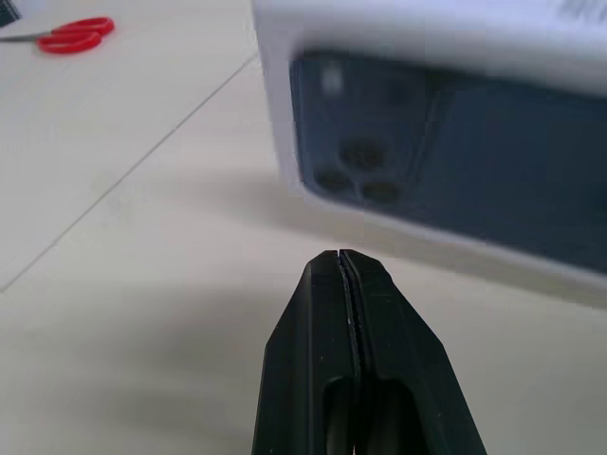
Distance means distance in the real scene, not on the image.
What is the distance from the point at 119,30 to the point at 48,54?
3.33 inches

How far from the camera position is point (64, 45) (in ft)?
1.375

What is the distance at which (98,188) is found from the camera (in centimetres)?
25.6

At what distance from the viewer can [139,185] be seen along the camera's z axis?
0.253 m

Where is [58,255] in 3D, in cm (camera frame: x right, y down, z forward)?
(-14.6, 1.6, 22.0)

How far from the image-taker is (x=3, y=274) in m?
0.215

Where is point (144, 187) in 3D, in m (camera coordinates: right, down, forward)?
(-0.107, -0.028, 0.251)

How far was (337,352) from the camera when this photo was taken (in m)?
0.061

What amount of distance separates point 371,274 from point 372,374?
0.077 ft

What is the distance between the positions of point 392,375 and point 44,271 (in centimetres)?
22.5

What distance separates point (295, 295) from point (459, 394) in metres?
0.035

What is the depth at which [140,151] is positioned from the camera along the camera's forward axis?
0.279 metres

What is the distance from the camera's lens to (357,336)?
65 millimetres

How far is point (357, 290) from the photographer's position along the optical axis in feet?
0.241

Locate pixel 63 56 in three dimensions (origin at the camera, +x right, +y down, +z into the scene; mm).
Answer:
(-273, -197, 419)

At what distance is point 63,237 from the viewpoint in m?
0.229
